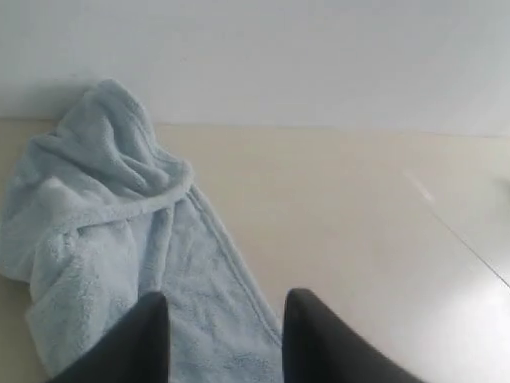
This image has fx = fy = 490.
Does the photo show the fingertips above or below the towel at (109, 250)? Below.
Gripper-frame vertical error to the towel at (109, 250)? 0.12 m down.
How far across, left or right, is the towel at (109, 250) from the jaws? 0.11 m to the left.
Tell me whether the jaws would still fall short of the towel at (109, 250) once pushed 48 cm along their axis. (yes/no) No
